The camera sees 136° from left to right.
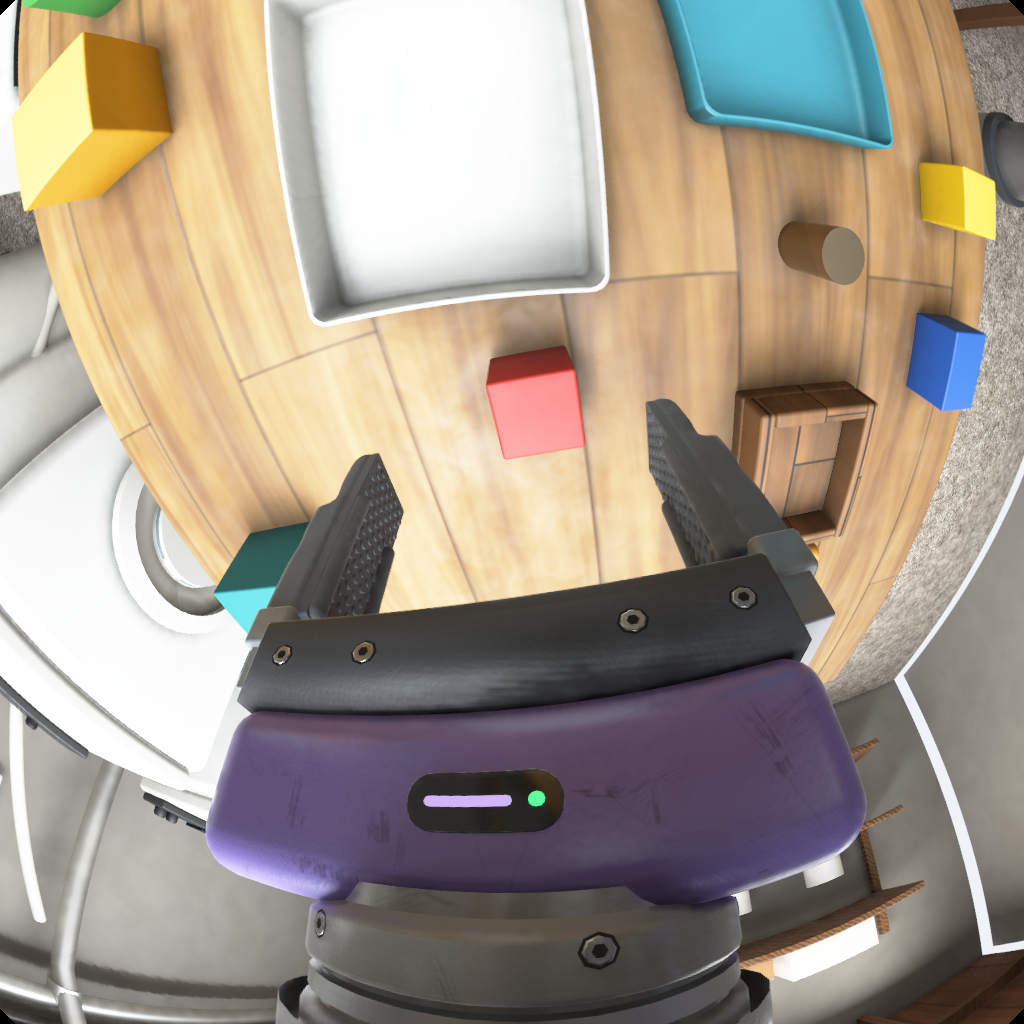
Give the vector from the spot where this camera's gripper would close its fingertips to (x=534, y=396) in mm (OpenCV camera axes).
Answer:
(11, -44, 78)

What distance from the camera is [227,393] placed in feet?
0.89

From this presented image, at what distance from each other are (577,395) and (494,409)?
47mm

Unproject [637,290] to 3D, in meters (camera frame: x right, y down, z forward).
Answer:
(0.078, -0.138, 0.236)

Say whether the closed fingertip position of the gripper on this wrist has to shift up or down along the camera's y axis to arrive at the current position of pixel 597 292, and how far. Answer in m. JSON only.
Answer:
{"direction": "up", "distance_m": 0.116}

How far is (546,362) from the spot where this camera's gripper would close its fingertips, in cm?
10.9

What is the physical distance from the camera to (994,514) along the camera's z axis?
1359mm

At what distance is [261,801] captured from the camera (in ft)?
0.15

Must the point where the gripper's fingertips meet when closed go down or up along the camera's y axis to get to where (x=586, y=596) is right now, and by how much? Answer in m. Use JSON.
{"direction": "down", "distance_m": 0.032}

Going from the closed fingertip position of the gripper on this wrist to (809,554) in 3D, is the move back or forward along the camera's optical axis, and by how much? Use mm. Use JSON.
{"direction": "back", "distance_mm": 82}

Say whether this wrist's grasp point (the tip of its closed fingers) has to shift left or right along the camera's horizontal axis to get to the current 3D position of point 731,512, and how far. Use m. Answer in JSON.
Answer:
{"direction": "right", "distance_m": 0.047}

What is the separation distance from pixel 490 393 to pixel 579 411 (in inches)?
2.01

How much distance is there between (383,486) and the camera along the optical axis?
0.15 meters

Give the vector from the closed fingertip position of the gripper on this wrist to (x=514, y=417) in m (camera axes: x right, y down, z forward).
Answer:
(0.000, -0.034, 0.086)

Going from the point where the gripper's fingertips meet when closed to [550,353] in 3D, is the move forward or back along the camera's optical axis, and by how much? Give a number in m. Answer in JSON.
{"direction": "forward", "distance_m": 0.097}

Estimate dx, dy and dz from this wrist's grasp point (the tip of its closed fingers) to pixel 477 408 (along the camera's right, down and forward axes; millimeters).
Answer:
(-25, -52, 136)

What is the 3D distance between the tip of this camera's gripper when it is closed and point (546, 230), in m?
0.16

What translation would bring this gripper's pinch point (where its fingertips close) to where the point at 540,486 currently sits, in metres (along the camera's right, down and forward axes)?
(0.020, 0.000, 0.175)

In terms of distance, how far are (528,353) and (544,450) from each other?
0.06 m

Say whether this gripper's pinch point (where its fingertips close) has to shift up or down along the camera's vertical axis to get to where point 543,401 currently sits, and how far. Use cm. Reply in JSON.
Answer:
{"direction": "up", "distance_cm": 4.2}
